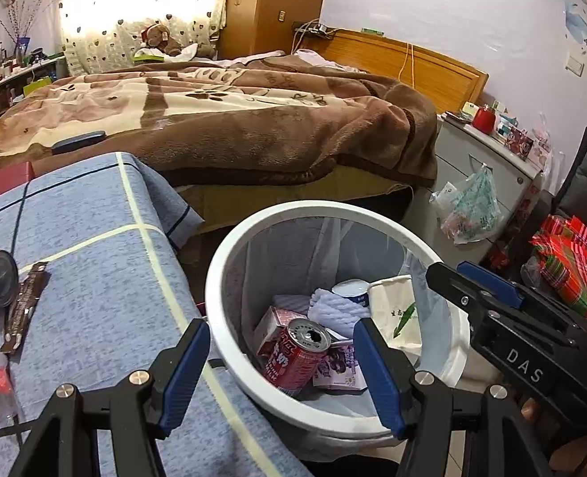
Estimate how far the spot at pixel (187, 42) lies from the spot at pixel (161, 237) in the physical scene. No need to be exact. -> 2489 millimetres
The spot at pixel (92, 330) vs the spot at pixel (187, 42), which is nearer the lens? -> the spot at pixel (92, 330)
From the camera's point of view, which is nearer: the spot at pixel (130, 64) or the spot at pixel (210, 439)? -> the spot at pixel (210, 439)
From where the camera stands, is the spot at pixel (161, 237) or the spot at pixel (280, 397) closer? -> the spot at pixel (280, 397)
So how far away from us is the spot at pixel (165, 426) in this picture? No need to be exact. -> 57 millimetres
